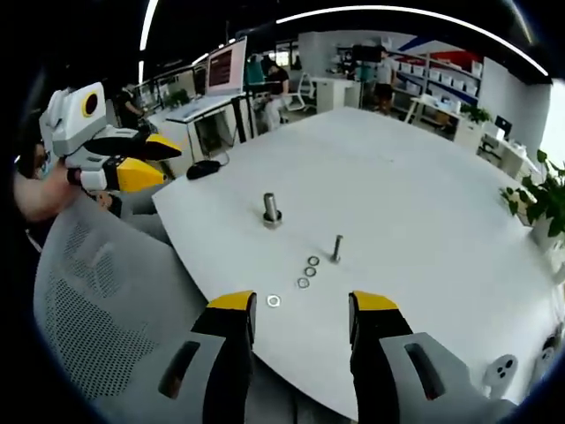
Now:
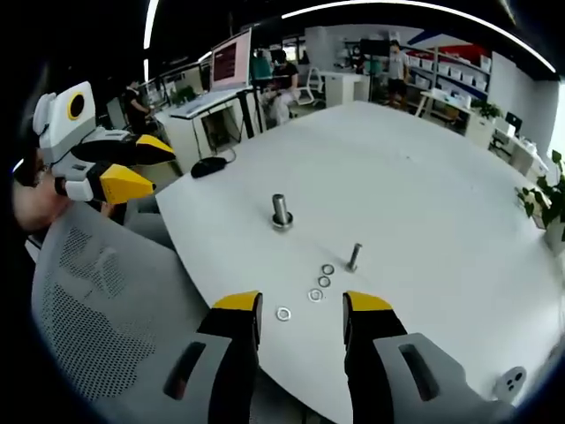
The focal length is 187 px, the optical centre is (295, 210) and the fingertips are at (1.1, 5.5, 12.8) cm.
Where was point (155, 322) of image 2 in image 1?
[154, 317]
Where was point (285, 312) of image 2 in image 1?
[275, 299]
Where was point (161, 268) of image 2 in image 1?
[159, 263]
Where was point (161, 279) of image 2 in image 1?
[159, 273]
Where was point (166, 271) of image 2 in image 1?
[164, 265]
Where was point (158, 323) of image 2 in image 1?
[157, 318]
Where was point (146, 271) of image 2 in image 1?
[146, 264]
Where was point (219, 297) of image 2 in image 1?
[213, 297]
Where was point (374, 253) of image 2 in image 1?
[358, 247]
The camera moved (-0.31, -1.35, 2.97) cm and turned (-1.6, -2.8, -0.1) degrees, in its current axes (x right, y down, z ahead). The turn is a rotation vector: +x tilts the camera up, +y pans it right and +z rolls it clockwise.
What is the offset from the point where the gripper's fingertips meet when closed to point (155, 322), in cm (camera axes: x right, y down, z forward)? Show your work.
Match in image 1: (154, 317)
Lens distortion: too large to triangulate
Depth by eye ≈ 15.9 cm
Right of the camera ≈ -18.5 cm
Down from the camera ≈ 14.8 cm
From the fingertips = (right, down, depth) − fingertips = (-18.5, 14.8, 15.9) − (1.1, 5.5, 12.8) = (-19.6, 9.3, 3.1) cm
Would closing now pinch that exact spot? no
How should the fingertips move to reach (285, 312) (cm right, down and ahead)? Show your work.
Match in image 1: (275, 299)
Lens distortion: too large to triangulate
Depth by eye ≈ 21.8 cm
Right of the camera ≈ -1.4 cm
Down from the camera ≈ 13.3 cm
From the fingertips = (right, down, depth) − fingertips = (-1.4, 13.3, 21.8) − (1.1, 5.5, 12.8) = (-2.5, 7.8, 9.0) cm
Would closing now pinch that exact spot? no
